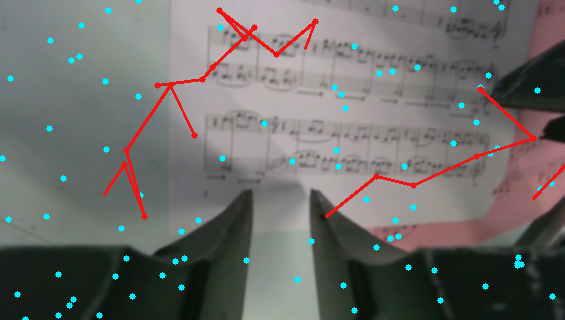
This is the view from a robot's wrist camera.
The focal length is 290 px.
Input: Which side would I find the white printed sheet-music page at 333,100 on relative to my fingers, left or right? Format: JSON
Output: {"result": "right"}
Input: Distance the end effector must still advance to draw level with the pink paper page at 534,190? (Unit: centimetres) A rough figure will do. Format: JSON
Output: {"result_cm": 4}
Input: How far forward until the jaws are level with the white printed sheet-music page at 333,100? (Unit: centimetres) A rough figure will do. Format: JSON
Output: {"result_cm": 4}
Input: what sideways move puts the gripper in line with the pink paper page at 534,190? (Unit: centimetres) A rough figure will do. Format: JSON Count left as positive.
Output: {"left_cm": -19}
